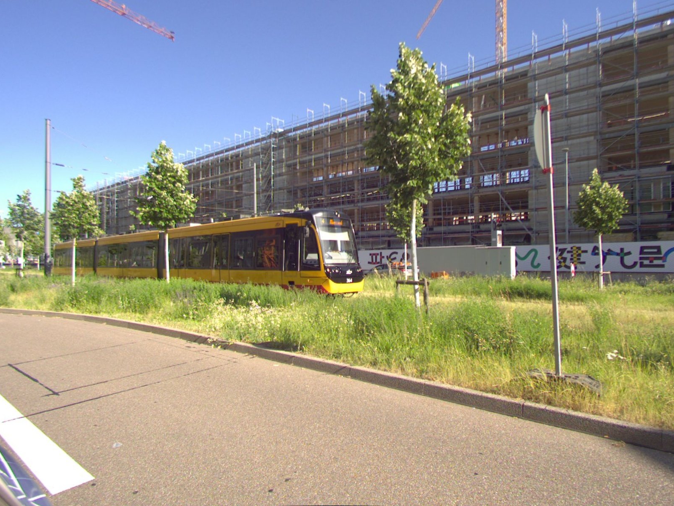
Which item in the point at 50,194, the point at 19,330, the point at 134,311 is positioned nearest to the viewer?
the point at 19,330

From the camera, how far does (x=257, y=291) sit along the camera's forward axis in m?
14.7

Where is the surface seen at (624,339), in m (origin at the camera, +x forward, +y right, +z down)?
(7.66, 5.23, 1.53)

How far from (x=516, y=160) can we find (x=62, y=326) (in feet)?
144

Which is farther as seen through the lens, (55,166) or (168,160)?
(55,166)

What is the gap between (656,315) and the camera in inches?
415

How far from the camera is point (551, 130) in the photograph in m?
4.19

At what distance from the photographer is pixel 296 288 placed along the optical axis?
1551 centimetres

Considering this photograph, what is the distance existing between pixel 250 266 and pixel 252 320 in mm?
8699

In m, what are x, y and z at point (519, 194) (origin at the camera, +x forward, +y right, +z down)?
(42.47, 18.45, -5.76)

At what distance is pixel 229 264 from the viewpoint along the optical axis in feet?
60.5

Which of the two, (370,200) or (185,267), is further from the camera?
(370,200)

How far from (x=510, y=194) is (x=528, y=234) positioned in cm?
520

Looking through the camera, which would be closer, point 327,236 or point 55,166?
point 327,236

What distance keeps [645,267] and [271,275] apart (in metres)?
26.3

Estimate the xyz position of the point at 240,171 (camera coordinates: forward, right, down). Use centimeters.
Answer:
(6829, -1572, -1282)

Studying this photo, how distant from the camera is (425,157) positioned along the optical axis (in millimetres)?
7419

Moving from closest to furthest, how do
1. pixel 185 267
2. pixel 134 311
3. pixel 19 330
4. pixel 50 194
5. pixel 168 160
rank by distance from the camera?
1. pixel 19 330
2. pixel 134 311
3. pixel 168 160
4. pixel 185 267
5. pixel 50 194

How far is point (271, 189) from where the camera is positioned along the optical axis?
6124 cm

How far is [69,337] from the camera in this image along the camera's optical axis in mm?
8017

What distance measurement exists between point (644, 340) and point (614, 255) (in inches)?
1033

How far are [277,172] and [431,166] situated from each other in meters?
59.6

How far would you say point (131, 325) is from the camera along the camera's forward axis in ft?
28.7
